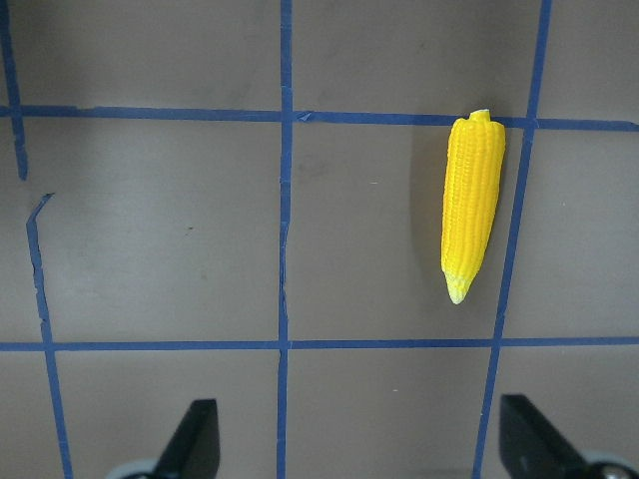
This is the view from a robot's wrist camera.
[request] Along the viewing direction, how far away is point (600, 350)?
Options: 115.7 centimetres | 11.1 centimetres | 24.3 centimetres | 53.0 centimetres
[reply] 53.0 centimetres
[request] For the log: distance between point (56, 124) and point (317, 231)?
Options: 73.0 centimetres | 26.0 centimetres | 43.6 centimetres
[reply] 26.0 centimetres
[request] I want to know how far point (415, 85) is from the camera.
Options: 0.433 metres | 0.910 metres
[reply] 0.433 metres
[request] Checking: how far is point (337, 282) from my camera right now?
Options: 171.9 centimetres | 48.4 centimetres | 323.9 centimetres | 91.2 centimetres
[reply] 48.4 centimetres
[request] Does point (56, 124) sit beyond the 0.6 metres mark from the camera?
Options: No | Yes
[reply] No
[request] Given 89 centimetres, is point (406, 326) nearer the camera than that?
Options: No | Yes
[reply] Yes
